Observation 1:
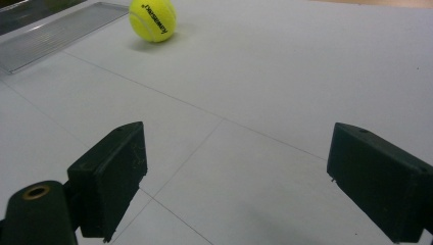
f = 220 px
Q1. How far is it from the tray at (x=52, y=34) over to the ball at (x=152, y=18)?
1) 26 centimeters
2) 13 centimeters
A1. 1

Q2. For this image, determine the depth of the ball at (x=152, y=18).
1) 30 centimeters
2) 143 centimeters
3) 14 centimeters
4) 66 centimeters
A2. 1

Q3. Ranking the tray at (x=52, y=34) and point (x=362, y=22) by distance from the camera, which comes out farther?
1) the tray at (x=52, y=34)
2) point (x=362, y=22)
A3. 1

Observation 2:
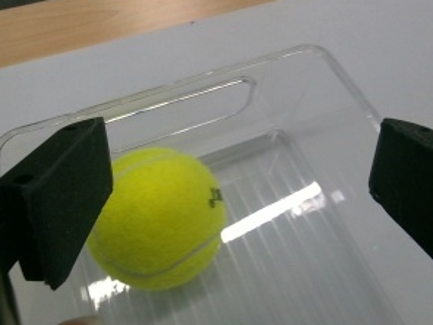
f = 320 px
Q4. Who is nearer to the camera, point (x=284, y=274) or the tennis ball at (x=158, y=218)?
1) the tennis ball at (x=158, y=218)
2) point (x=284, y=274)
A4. 1

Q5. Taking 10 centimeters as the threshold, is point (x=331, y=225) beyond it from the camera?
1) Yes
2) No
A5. 1

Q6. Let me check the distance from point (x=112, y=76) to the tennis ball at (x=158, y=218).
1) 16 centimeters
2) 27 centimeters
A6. 1

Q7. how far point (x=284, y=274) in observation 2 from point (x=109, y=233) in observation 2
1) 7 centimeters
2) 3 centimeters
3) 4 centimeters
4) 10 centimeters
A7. 4

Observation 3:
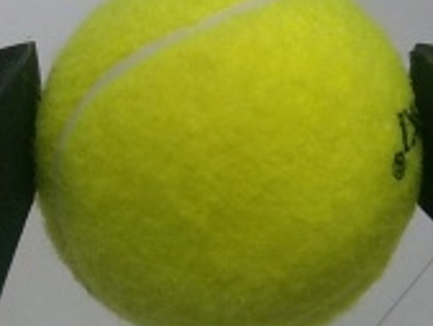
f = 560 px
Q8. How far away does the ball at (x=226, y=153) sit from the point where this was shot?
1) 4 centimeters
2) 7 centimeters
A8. 2

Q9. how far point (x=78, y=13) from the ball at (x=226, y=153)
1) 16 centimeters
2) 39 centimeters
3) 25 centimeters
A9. 3

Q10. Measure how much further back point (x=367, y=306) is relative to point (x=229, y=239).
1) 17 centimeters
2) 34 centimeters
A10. 1

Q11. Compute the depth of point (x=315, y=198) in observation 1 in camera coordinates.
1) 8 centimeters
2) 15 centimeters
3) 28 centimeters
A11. 2

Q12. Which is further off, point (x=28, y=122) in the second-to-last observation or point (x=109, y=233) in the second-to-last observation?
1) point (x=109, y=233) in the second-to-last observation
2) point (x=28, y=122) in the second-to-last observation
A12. 2

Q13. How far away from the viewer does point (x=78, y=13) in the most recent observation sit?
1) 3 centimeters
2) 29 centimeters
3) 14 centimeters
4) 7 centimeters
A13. 2

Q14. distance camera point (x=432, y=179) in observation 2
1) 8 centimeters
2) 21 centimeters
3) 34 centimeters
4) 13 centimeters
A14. 1

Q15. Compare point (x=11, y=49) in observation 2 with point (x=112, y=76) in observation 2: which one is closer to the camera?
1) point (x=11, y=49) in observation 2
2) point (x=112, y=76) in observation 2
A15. 2

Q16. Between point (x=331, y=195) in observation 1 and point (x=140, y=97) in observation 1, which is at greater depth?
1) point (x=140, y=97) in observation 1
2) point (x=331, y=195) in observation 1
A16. 1

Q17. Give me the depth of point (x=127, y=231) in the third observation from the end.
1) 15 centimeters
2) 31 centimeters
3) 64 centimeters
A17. 1

